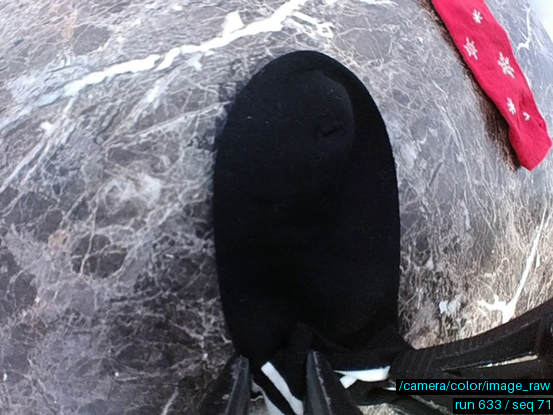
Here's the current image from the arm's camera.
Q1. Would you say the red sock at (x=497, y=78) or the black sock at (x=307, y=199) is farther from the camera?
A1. the red sock

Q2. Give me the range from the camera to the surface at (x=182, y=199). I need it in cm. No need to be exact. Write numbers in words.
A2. ten centimetres

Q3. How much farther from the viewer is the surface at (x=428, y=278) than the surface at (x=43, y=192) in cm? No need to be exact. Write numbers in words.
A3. four centimetres

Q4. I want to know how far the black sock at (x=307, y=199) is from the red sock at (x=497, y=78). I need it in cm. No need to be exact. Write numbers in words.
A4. seventeen centimetres

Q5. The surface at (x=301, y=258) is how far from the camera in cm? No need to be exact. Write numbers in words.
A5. ten centimetres

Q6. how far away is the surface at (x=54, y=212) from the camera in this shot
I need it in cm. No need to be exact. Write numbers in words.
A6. eight centimetres

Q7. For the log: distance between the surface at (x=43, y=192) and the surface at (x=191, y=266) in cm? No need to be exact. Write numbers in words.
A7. six centimetres

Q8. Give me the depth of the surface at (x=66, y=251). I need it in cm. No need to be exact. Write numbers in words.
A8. eight centimetres

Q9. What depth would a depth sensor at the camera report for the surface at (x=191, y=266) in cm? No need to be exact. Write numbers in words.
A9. nine centimetres

